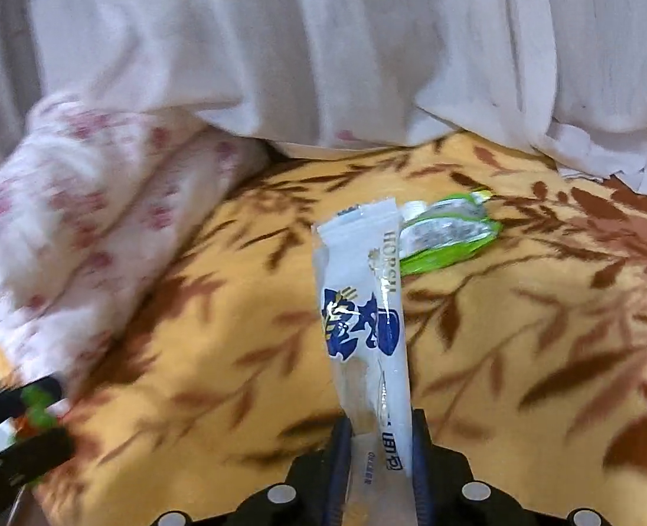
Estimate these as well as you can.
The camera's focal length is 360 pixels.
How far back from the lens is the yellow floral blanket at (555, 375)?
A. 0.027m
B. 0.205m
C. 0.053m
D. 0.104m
B
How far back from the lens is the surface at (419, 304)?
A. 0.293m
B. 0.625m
A
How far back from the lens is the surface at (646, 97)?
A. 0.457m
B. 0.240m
B
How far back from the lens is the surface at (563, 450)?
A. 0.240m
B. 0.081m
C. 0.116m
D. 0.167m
D
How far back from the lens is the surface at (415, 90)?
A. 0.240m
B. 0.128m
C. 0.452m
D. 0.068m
C
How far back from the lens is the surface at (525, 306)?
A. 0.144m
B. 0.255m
B
